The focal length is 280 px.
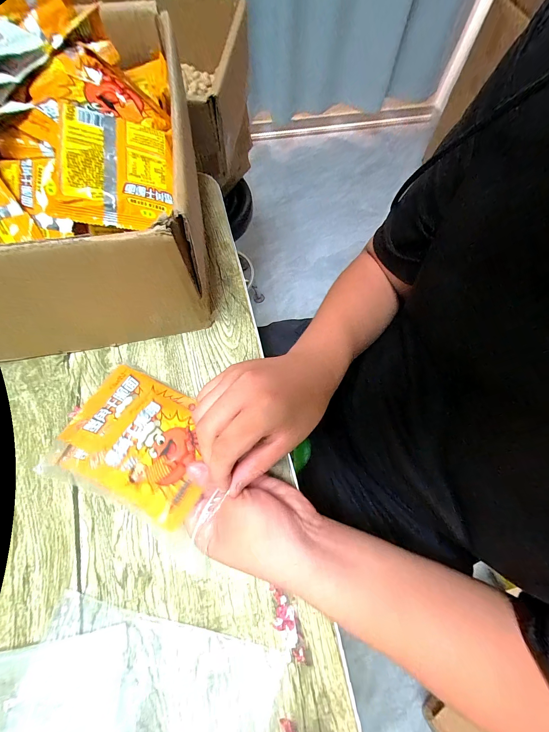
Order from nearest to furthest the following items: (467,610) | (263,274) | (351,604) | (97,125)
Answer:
(351,604) → (467,610) → (97,125) → (263,274)

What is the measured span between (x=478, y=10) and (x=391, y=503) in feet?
6.863

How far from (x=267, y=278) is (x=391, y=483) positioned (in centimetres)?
108.5

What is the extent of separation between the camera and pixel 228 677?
0.246 meters

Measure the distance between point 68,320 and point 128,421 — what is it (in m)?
0.123

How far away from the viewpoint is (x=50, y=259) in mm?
217

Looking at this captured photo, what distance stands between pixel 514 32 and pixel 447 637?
5.657 feet

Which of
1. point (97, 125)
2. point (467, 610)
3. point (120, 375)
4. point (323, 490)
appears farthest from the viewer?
point (323, 490)

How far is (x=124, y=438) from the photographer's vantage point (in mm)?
264

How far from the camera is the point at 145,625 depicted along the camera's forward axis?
0.259 m

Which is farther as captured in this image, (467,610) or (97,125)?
(97,125)

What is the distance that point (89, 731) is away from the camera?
0.739ft

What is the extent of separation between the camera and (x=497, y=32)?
1007mm

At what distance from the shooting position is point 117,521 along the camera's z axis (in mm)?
289

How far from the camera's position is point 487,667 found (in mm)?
205

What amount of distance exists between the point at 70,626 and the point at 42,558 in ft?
0.223

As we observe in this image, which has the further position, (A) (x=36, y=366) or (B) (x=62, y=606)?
(A) (x=36, y=366)

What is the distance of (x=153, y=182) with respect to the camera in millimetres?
263

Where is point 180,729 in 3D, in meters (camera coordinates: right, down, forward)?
(-0.078, 0.302, 0.235)

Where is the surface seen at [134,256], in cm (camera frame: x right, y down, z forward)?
(-11.3, -8.8, 22.8)

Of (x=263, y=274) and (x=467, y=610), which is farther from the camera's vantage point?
(x=263, y=274)

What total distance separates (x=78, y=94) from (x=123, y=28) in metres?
0.222

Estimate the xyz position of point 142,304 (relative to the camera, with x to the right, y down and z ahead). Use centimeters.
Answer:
(-13.5, -6.3, 29.0)
